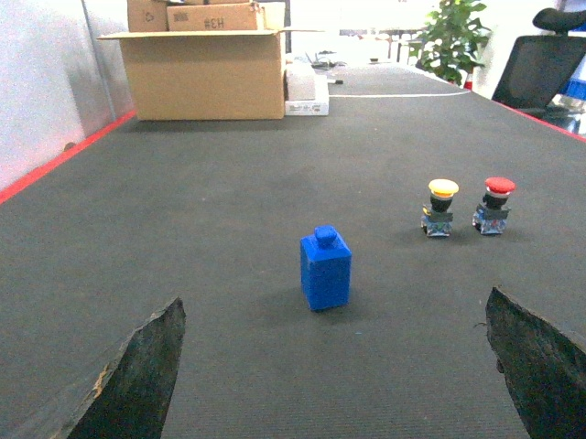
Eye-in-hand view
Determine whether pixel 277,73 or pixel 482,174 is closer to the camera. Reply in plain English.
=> Going with pixel 482,174.
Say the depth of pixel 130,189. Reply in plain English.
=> 71.8 centimetres or so.
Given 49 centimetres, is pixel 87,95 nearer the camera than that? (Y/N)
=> N
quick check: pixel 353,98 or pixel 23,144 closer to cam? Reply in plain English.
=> Pixel 23,144, it seems.
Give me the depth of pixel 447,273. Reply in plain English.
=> That's 47.0 centimetres.
